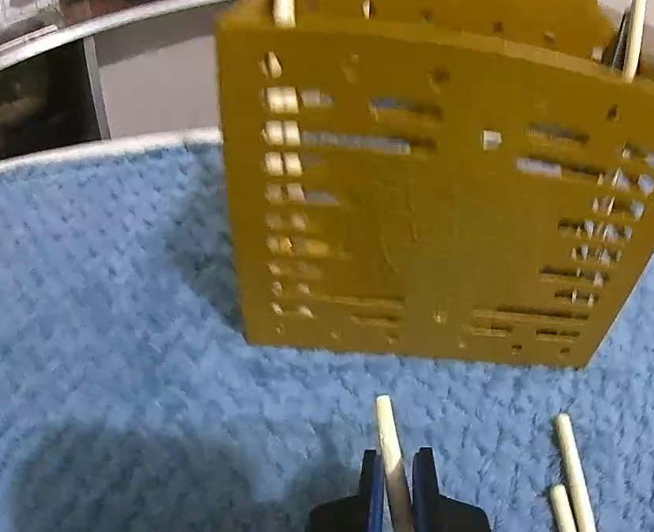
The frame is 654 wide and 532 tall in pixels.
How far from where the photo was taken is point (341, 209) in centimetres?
15.3

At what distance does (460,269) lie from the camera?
0.538ft

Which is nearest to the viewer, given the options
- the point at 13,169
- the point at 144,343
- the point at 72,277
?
the point at 144,343

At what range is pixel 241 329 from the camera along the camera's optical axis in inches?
8.10

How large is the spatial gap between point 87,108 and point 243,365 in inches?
34.25

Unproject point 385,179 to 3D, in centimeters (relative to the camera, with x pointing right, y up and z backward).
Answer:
(1.7, 2.6, -14.4)

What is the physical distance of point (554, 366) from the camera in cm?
19.3

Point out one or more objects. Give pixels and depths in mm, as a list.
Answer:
- yellow holder [444,215]: 150 mm

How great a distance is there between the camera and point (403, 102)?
0.127 meters

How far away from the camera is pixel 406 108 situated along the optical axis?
0.131m

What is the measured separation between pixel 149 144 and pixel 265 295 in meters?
0.209

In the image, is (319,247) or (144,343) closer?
(319,247)

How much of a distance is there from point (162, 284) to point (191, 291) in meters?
0.017

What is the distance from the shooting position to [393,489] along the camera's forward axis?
11.8cm

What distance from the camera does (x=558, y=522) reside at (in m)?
0.139

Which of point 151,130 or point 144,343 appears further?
point 151,130

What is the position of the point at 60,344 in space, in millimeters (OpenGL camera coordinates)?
(-124, -31, -198)

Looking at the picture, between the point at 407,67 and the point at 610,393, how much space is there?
0.530ft
